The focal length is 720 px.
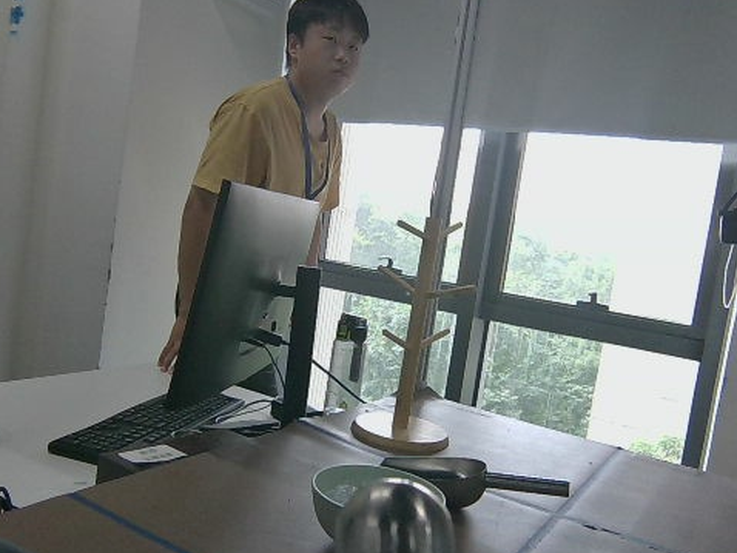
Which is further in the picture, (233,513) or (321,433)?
(321,433)

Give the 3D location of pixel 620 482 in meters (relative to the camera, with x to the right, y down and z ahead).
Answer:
(0.365, 0.300, 1.049)

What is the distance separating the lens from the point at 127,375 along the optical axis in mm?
1637

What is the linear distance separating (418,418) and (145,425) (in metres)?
0.477

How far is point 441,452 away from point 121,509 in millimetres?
513

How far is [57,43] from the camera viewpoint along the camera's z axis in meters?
2.458

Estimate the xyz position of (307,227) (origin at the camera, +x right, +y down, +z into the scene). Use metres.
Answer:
(-0.117, -0.095, 1.375)

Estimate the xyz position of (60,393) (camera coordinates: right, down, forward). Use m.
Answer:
(-0.617, 0.235, 1.419)

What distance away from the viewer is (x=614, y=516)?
0.908 meters

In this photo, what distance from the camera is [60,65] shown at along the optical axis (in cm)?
245.1

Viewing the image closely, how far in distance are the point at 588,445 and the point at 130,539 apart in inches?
32.38

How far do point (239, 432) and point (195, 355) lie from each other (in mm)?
297

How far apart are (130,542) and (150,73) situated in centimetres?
207.4

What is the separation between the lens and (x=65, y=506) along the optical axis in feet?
2.314

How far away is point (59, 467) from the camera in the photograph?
1.054 metres

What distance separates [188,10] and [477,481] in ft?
7.256

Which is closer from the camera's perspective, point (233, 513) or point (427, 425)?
point (233, 513)

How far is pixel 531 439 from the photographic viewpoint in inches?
48.10

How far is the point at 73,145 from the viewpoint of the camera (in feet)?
7.968

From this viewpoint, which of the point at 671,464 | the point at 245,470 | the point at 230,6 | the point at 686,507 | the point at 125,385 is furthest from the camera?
the point at 230,6

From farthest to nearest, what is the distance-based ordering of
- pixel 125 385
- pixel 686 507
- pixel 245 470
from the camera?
pixel 125 385 → pixel 686 507 → pixel 245 470

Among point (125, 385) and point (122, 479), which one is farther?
point (125, 385)

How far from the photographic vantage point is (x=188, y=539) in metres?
0.675
